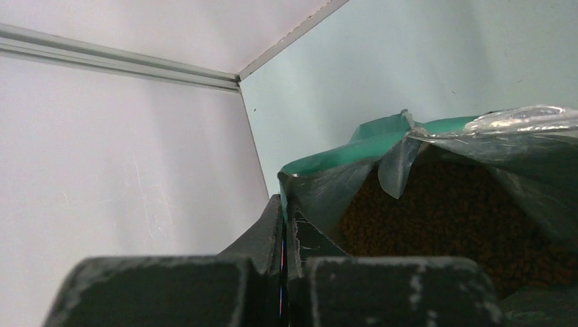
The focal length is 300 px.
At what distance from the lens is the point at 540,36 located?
13.21 inches

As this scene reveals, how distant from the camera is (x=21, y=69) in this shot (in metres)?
0.41

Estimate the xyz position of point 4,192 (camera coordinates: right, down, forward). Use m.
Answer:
(-0.348, 0.035, 0.363)

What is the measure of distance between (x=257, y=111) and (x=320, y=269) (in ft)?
2.03

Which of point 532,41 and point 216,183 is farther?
point 216,183

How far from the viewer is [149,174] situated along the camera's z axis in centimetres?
50.3

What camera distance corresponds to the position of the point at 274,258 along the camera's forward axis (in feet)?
0.24

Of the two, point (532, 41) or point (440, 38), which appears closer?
point (532, 41)

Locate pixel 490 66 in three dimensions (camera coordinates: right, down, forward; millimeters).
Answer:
(252, -121, 368)

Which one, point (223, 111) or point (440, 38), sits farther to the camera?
point (223, 111)

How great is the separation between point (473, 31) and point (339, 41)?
19.8 cm

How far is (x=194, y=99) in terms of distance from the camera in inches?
24.31

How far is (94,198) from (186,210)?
146 mm

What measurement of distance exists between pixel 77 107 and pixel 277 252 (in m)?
0.50

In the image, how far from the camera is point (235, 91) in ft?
2.25

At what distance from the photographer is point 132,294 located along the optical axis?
0.102ft

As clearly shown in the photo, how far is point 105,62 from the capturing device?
48.5 centimetres

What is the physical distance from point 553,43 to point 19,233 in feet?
2.18

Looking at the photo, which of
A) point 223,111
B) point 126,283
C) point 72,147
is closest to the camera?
point 126,283

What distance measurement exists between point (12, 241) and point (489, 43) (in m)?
0.63

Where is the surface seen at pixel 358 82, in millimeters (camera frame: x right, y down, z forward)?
(113, -132, 483)

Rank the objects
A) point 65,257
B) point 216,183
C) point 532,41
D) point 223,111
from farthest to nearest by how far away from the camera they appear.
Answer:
1. point 223,111
2. point 216,183
3. point 65,257
4. point 532,41

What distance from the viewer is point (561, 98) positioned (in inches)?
12.87
